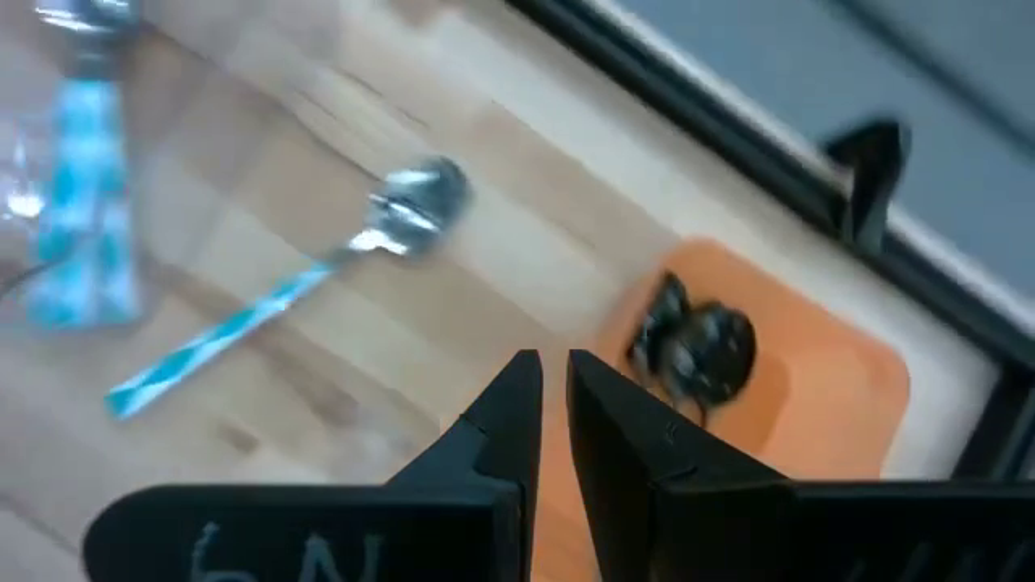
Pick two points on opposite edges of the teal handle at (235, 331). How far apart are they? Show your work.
Real size: about 12.2 cm
Endpoints: (110, 410), (333, 271)
Apparent size = sqrt((333 - 110)^2 + (410 - 271)^2) = 263 px
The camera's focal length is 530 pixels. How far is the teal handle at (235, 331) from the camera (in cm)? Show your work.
Depth = focal length * real size / apparent size = 530 * 12.2 / 263 = 24.6 cm
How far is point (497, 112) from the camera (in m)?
0.30
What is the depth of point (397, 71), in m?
0.29
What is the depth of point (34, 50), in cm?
27.3
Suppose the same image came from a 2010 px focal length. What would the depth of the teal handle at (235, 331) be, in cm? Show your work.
Depth = focal length * real size / apparent size = 2010 * 12.2 / 263 = 93.2 cm
